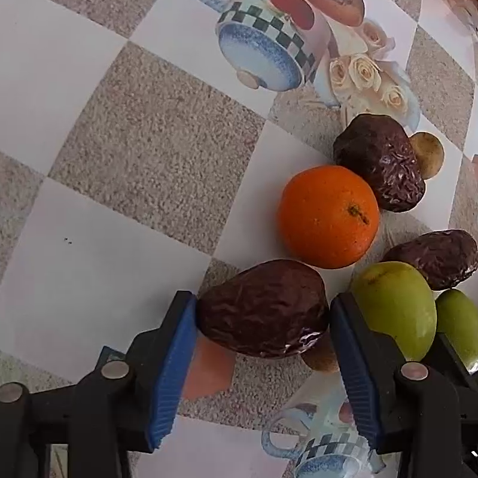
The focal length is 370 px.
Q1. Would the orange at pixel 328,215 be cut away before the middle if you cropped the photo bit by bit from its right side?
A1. Yes.

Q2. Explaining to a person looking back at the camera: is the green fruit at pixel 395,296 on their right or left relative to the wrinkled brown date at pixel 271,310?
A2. Left.

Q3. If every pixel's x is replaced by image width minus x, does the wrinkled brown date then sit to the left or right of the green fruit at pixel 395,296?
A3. Right.

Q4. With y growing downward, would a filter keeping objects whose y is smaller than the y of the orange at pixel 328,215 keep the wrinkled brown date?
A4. No.

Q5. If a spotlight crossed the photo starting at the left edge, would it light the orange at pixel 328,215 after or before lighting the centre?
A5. After.

